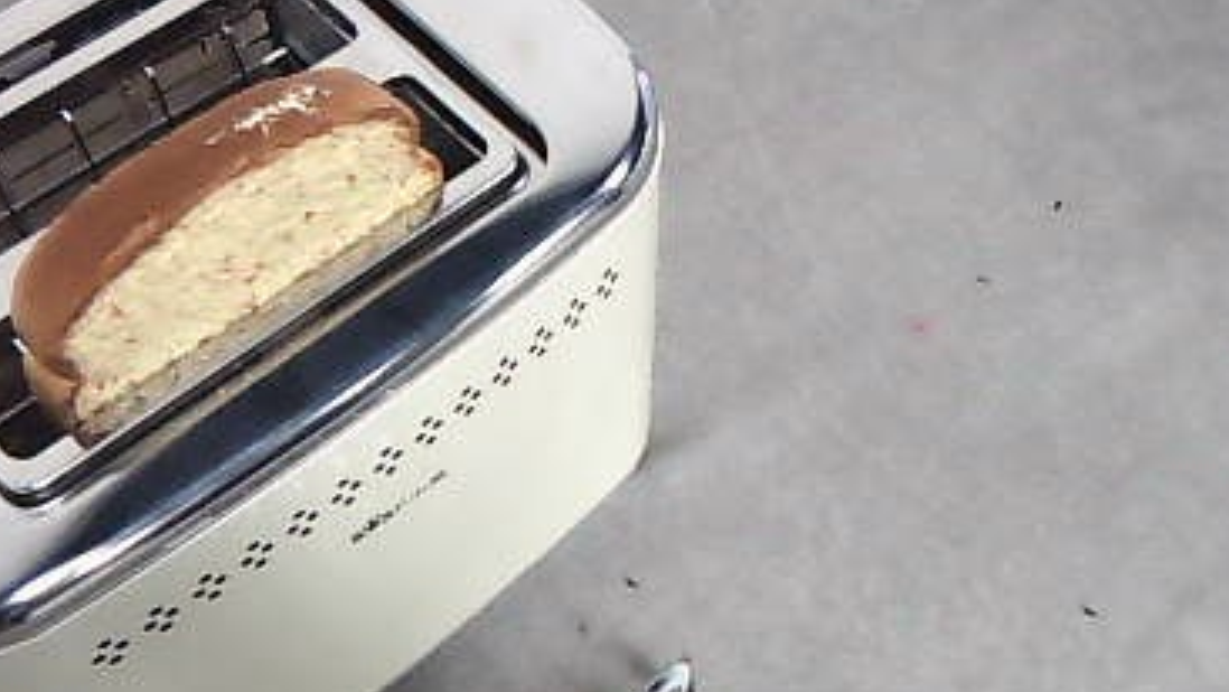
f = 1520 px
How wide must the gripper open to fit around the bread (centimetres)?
4.9cm
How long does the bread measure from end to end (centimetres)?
10.3cm
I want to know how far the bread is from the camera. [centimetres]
34.2cm
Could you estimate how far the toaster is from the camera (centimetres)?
36.1cm
